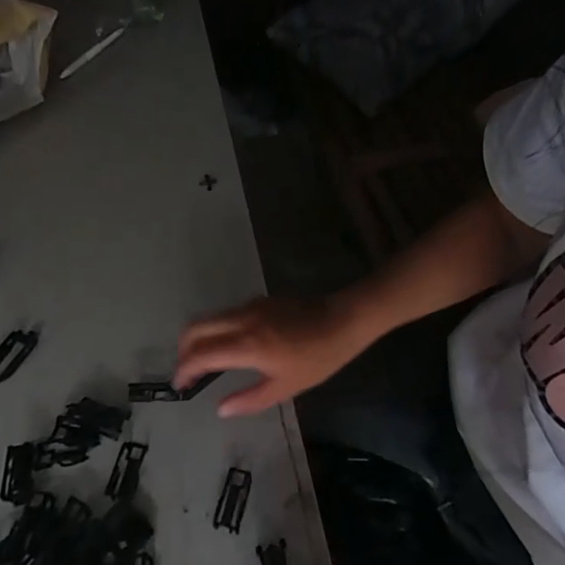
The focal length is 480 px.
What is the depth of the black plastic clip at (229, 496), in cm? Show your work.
Opposite edges: (241, 469), (225, 528)
Real span: about 4.5 cm
Span in the image = sqrt((241 - 225)^2 + (528 - 469)^2) = 61 px
Depth = focal length * real span / span in the image = 480 * 4.5 / 61 = 35.4 cm
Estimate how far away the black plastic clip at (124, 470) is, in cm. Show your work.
Opposite edges: (135, 441), (113, 500)
Real span: about 4.8 cm
Span in the image = sqrt((135 - 113)^2 + (500 - 441)^2) = 63 px
Depth = focal length * real span / span in the image = 480 * 4.8 / 63 = 36.6 cm
